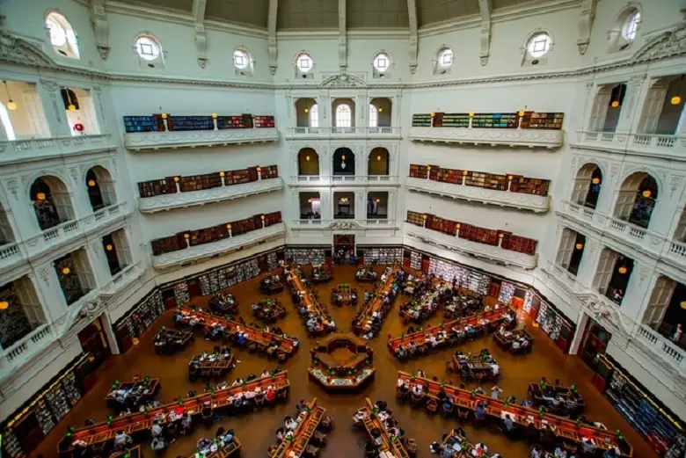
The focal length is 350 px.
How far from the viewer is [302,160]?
29812mm

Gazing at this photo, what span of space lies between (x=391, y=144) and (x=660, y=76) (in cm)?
1468

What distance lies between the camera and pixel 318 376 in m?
16.1

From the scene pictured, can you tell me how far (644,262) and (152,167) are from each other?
79.6ft

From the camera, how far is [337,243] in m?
27.4

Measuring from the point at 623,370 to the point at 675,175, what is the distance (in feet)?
26.7

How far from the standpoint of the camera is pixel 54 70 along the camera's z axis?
14602mm

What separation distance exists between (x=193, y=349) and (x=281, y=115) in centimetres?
1605

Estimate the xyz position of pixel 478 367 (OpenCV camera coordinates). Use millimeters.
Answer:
(6431, 6535, 16531)

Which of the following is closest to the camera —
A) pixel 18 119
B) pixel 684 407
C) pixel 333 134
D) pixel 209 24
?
pixel 684 407

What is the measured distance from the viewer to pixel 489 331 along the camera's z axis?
19.9m

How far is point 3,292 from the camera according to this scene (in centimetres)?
1401

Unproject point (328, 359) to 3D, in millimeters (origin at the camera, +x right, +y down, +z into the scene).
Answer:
(-702, 6342, 16906)

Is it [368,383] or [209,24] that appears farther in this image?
[209,24]

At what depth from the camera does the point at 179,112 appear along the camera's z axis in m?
20.7

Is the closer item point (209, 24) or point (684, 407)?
point (684, 407)

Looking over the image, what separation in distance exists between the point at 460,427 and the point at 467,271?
11.6m

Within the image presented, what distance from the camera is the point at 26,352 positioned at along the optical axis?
12891mm

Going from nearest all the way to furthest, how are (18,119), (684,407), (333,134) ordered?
(684,407) < (18,119) < (333,134)

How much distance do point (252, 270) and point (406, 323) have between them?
11878 mm

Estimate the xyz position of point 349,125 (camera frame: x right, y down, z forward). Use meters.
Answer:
(0.52, -8.22, 27.66)

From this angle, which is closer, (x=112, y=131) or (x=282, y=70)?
(x=112, y=131)

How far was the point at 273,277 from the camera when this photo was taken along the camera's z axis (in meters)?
24.8
